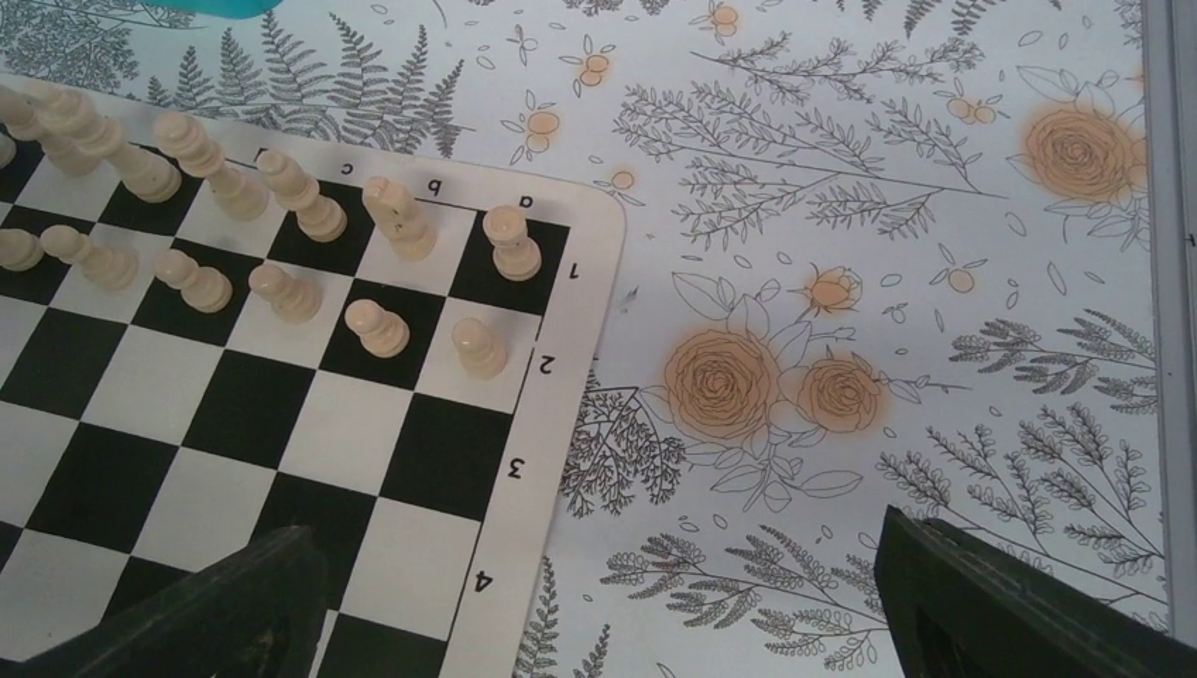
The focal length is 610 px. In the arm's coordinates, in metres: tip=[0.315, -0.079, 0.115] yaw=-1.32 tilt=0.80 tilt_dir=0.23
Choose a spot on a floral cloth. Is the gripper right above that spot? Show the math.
Floral cloth: pixel (875, 283)
Where the gripper would land: (612, 565)
Gap right in the image ≈ 0.097 m
Gap up in the image ≈ 0.098 m
Image right, in the arm's axes = (cos(yaw), sin(yaw)) = (cos(-1.32), sin(-1.32)) = (0.248, -0.969)
Image up, in the arm's axes = (-sin(yaw), cos(yaw)) = (0.969, 0.248)
Move = gap right · image right + gap up · image up = 0.097 · (0.248, -0.969) + 0.098 · (0.969, 0.248) = (0.119, -0.070) m
Goal = tip + move = (0.315, -0.079) + (0.119, -0.070) = (0.434, -0.149) m
Length of the move = √(0.119² + (-0.070)²) = 0.138 m
Lined up (within 0.02 m)? 0.138 ≥ 0.02, so no
